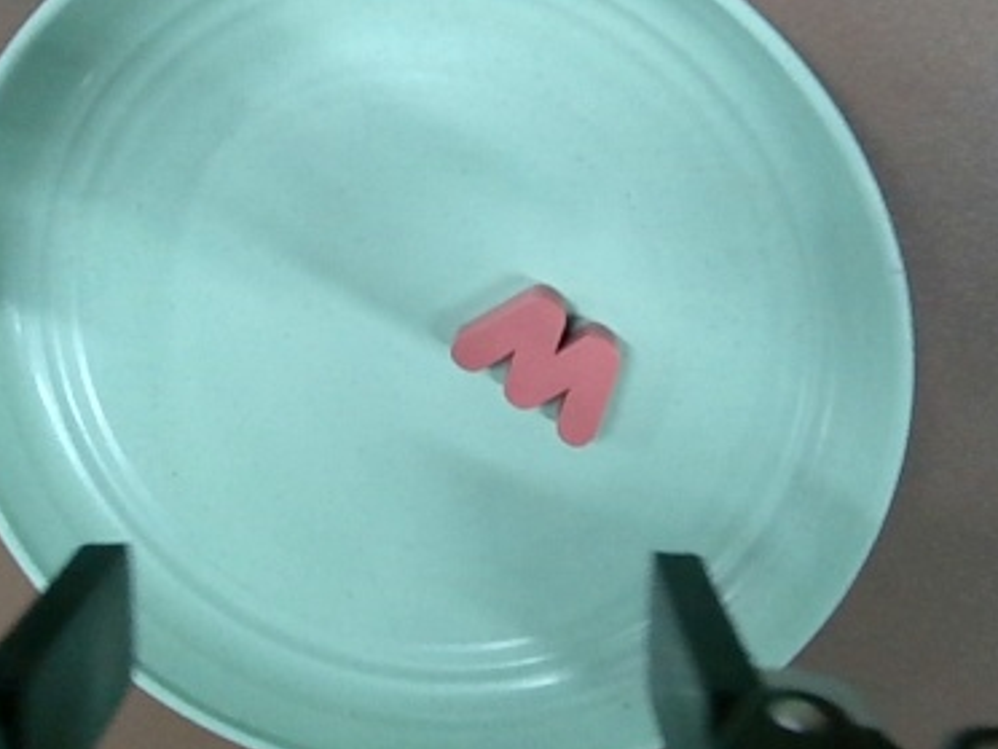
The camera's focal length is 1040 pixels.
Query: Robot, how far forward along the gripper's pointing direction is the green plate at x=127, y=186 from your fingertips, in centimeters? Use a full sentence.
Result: Depth-wise, along the approach, the green plate at x=127, y=186 lies in front of the fingers by 6.9cm.
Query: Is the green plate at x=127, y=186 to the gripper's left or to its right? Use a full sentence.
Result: Relative to my fingers, the green plate at x=127, y=186 is on my left.
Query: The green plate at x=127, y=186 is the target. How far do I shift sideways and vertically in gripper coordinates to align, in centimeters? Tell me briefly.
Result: The gripper should go 6.2cm left and 6.5cm up.
